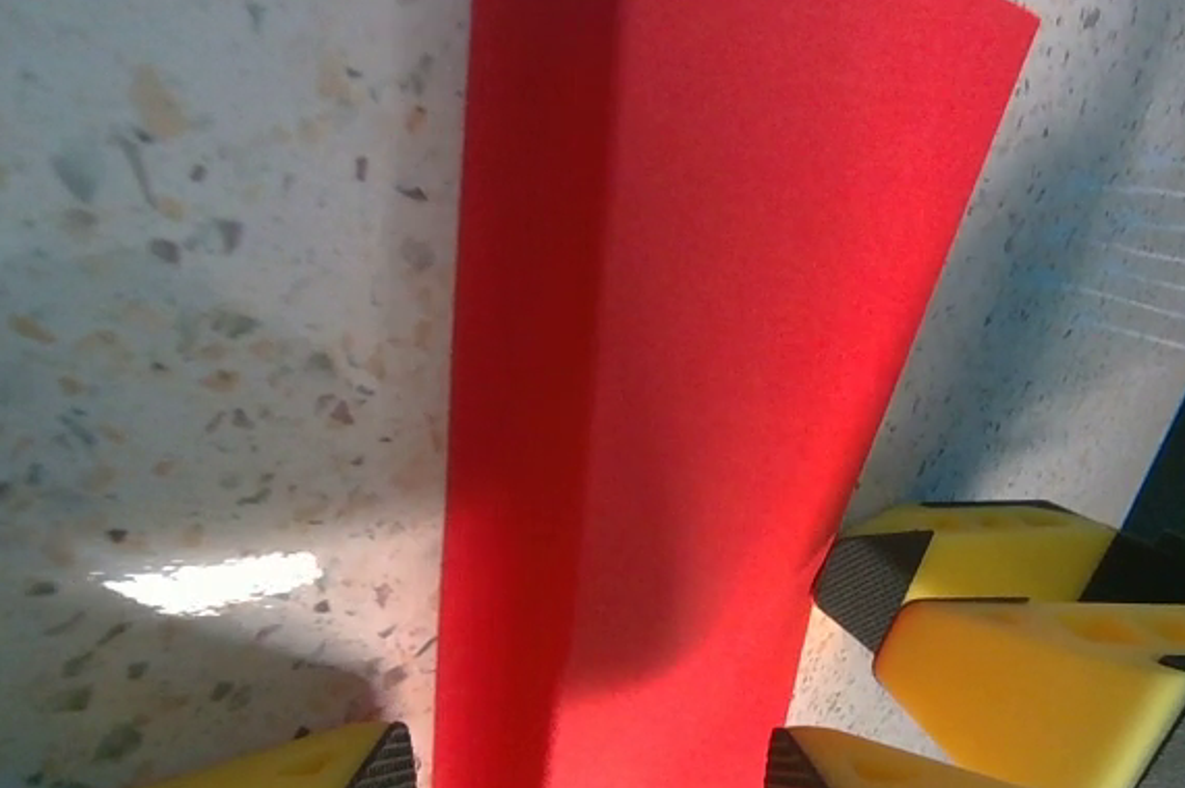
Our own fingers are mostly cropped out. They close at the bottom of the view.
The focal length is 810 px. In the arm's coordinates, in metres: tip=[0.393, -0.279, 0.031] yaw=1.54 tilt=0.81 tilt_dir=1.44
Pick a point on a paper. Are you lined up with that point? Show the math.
Paper: at (683, 386)
Going straight down, the gripper lands at: (508, 697)
Offset right in the picture ≈ 0.029 m
Offset up in the picture ≈ 0.034 m
Picture right, in the arm's axes = (cos(yaw), sin(yaw)) = (cos(1.54), sin(1.54)) = (0.031, 1.000)
Picture up, in the arm's axes = (-sin(yaw), cos(yaw)) = (-1.000, 0.031)
Move = offset right * picture right + offset up * picture up = 0.029 * (0.031, 1.000) + 0.034 * (-1.000, 0.031) = (-0.033, 0.030) m
New position = tip + move = (0.393, -0.279) + (-0.033, 0.030) = (0.360, -0.249) m
Length of the move = sqrt((-0.033)^2 + 0.030^2) = 0.045 m
Lined up (within 0.02 m)? 0.045 >= 0.02, so no
